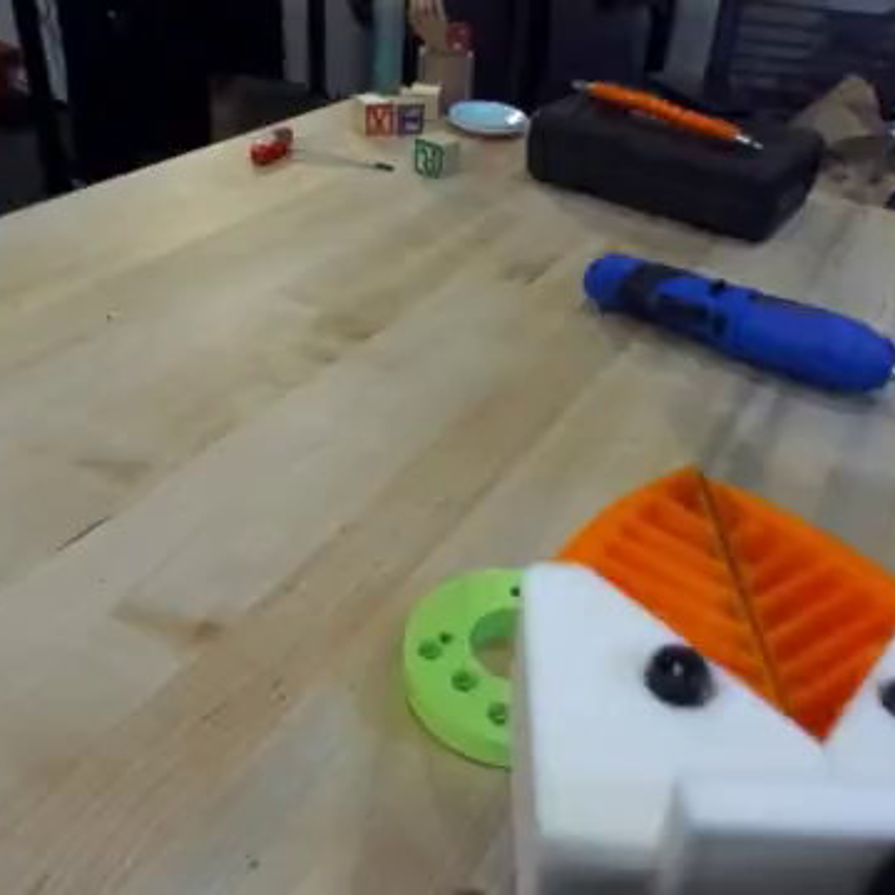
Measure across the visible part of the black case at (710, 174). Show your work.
Physical size: about 24.7 cm
Opposite edges: (531, 146), (808, 190)
Size in pixels = sqrt((808 - 531)^2 + (190 - 146)^2) = 280 px
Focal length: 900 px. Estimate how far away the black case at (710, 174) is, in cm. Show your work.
Distance = focal length * physical size / size in pixels = 900 * 24.7 / 280 = 79.4 cm
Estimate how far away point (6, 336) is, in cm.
53.6
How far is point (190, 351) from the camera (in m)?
0.542
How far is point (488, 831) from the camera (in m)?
0.312
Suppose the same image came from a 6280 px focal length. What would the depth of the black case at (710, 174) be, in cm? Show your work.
Distance = focal length * physical size / size in pixels = 6280 * 24.7 / 280 = 554.0 cm
